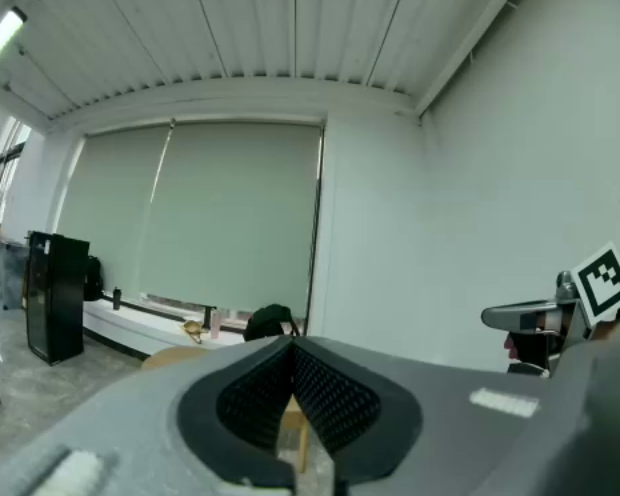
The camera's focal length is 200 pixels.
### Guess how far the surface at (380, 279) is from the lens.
159.7 cm

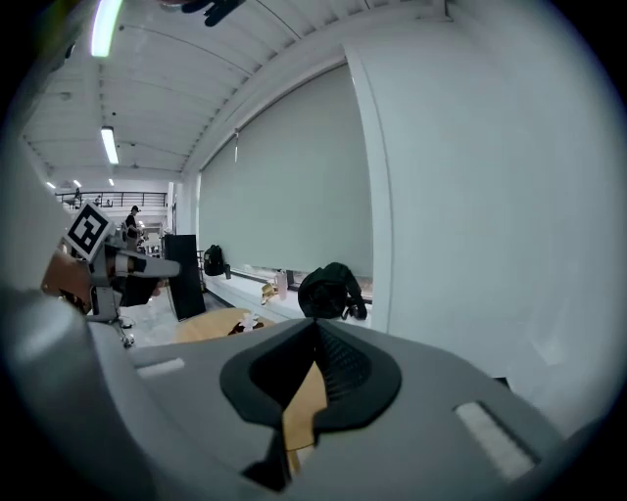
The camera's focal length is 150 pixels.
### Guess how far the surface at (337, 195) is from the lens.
103.2 cm

